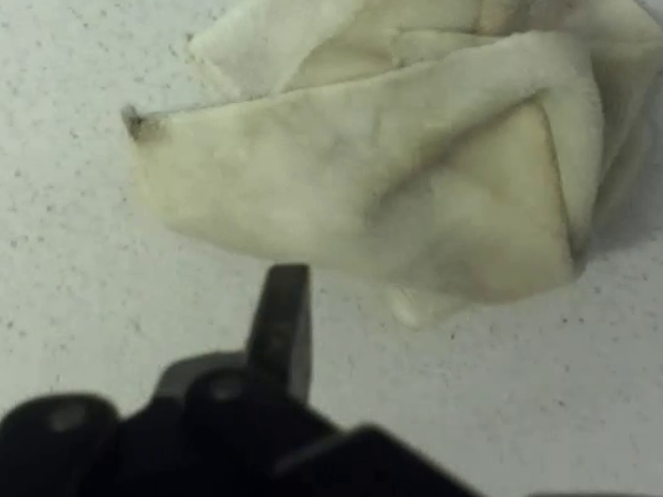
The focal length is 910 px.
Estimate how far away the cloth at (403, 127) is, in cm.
32.8
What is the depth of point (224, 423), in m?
0.11
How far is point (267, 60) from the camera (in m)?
0.32
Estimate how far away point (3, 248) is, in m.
0.35
